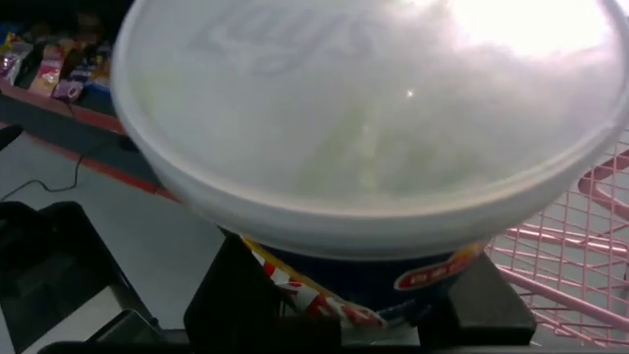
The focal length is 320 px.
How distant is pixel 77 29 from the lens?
101.2cm

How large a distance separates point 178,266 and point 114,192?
46.5 cm

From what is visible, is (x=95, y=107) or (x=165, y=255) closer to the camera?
(x=95, y=107)

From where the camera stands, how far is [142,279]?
106.8 centimetres

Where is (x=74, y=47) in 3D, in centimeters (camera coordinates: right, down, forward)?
(-68.0, -36.8, 91.7)

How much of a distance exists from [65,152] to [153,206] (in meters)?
0.606

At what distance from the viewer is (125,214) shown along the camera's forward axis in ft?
3.946

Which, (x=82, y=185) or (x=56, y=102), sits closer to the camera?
(x=56, y=102)

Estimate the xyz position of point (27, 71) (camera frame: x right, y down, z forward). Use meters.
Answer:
(-0.840, -0.310, 0.948)

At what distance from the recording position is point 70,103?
33.12 inches

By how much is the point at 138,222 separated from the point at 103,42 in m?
0.607

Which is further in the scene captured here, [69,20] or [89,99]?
[69,20]

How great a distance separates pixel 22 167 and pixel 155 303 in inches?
42.18

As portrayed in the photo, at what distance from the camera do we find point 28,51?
0.954 meters

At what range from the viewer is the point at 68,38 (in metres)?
0.958

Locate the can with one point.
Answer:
(373, 128)

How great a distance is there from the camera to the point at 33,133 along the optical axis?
1.488m

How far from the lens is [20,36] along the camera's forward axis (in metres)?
1.024
